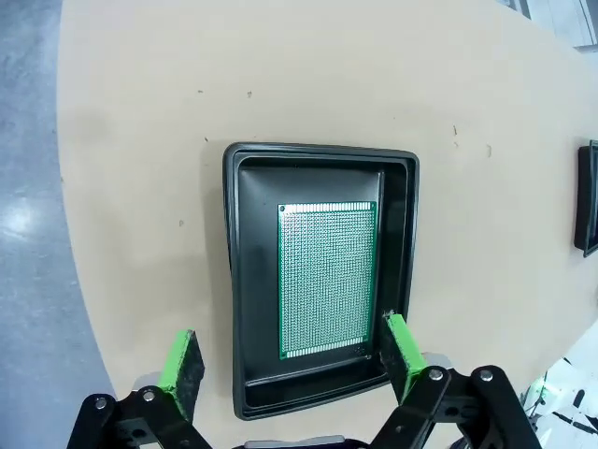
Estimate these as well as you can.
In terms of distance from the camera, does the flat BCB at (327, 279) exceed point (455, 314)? no
